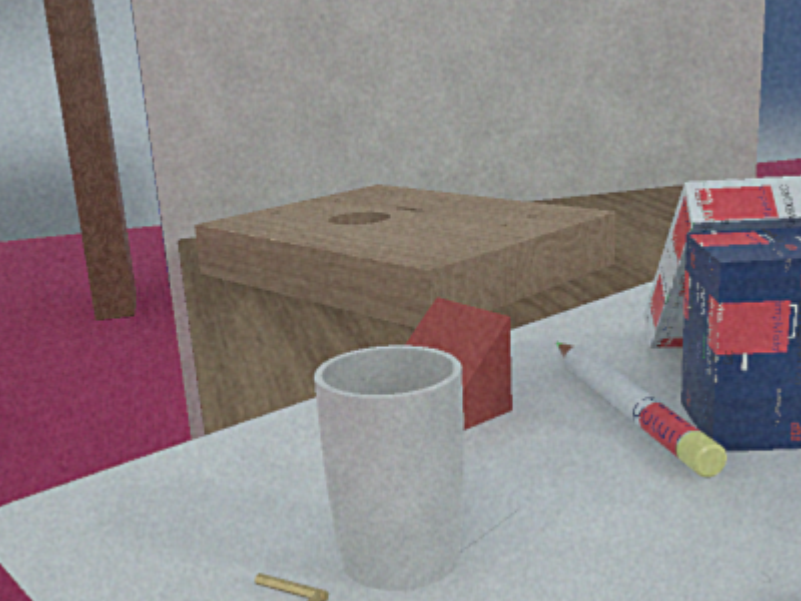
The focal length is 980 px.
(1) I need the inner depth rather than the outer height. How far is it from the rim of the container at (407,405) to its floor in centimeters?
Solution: Approximately 5 centimeters
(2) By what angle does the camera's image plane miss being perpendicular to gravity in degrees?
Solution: Approximately 74 deg
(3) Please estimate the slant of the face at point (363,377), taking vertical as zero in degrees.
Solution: Approximately 0 deg
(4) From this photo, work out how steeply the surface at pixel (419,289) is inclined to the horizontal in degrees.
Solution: Approximately 90 deg
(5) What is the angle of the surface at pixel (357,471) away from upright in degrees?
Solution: Approximately 1 deg
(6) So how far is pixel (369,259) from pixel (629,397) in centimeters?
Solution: Approximately 20 centimeters
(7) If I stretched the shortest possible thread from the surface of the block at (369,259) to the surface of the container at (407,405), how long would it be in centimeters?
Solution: Approximately 20 centimeters
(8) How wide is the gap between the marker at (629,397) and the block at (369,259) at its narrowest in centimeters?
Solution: Approximately 7 centimeters
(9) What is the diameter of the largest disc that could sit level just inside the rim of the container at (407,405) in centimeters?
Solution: Approximately 4 centimeters
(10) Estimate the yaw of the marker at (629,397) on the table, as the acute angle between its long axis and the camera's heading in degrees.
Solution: Approximately 13 deg
